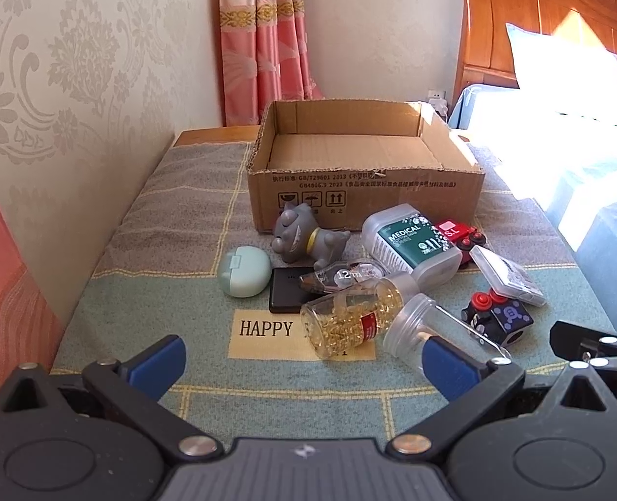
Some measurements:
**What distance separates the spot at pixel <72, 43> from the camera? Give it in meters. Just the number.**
0.276

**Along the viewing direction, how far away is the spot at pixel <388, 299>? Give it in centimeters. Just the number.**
28.3

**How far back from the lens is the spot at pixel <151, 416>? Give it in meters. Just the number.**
0.067

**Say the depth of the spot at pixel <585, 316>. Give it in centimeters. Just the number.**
30.0

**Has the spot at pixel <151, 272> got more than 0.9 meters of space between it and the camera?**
no

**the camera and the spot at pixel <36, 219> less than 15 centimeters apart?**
no

